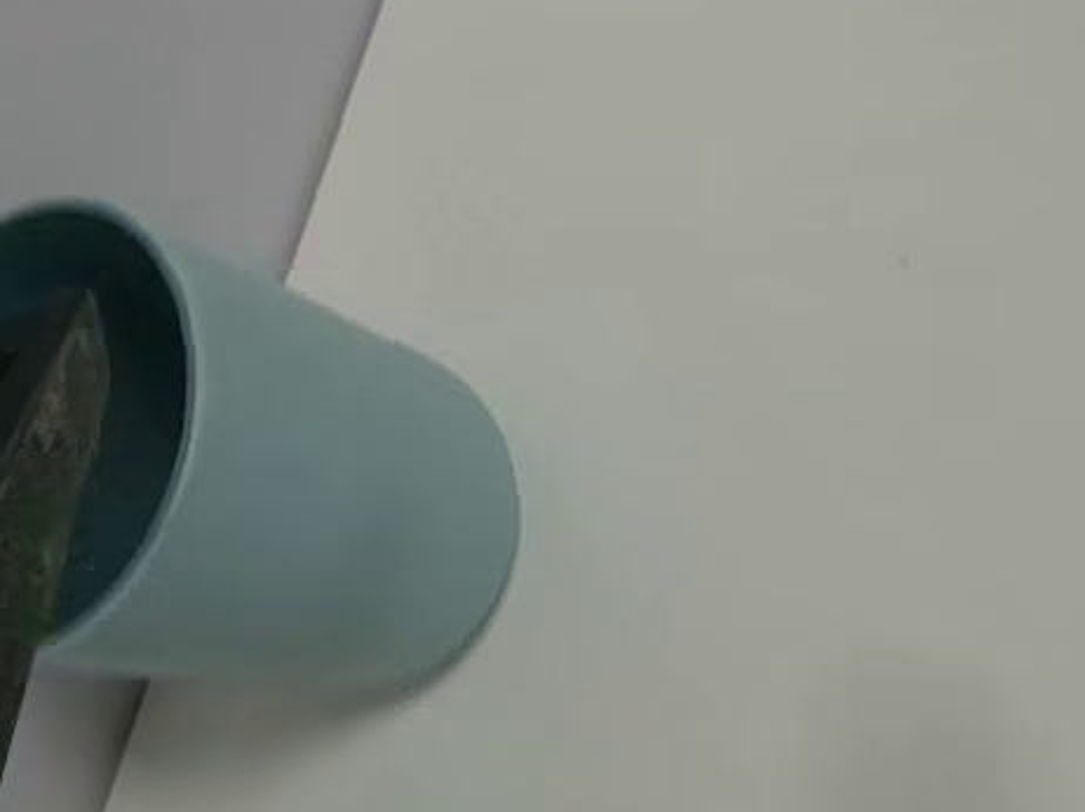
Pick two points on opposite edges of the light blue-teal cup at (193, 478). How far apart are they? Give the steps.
Actual size ≈ 6.8 cm
Edges: (112, 677), (276, 278)
Apparent size = √((276 − 112)² + (677 − 278)²) = 431 px
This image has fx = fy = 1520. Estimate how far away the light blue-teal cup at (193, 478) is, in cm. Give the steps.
Depth = focal length × actual size ÷ apparent size = 1520 × 6.8 ÷ 431 = 24.0 cm
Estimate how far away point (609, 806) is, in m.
0.289
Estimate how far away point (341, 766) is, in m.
0.322
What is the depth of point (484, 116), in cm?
34.6
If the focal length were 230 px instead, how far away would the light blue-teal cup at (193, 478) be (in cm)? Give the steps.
Depth = focal length × actual size ÷ apparent size = 230 × 6.8 ÷ 431 = 3.6 cm
